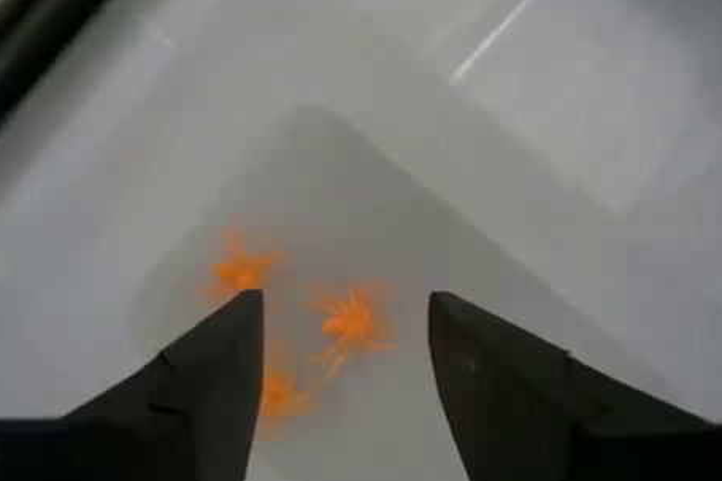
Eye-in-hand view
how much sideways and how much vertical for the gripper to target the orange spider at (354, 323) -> right by 8 mm, down by 35 mm
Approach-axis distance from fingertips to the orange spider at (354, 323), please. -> approximately 55 mm
